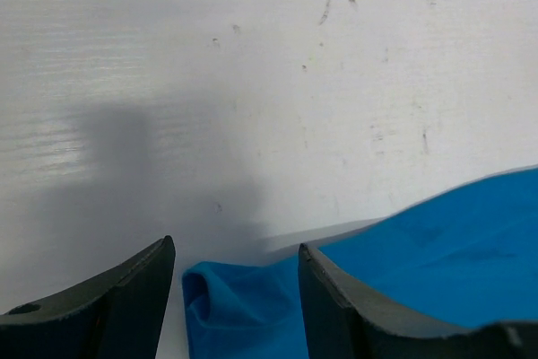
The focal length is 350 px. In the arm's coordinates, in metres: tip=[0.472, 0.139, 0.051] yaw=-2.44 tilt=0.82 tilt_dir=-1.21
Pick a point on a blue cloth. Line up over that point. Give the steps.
Blue cloth: pixel (455, 257)
Going straight down, the gripper lands at: (213, 230)
Offset right in the image ≈ 0.174 m
Offset up in the image ≈ -0.028 m
Image right, in the arm's axes = (cos(yaw), sin(yaw)) = (cos(-2.44), sin(-2.44)) = (-0.764, -0.645)
Image up, in the arm's axes = (-sin(yaw), cos(yaw)) = (0.645, -0.764)
Move = offset right × image right + offset up × image up = 0.174 × (-0.764, -0.645) + (-0.028) × (0.645, -0.764) = (-0.151, -0.091) m
Goal = tip + move = (0.472, 0.139) + (-0.151, -0.091) = (0.321, 0.048) m
Distance to move = √((-0.151)² + (-0.091)²) = 0.176 m
Lined up to begin with (within 0.02 m)? 0.176 ≥ 0.02, so no
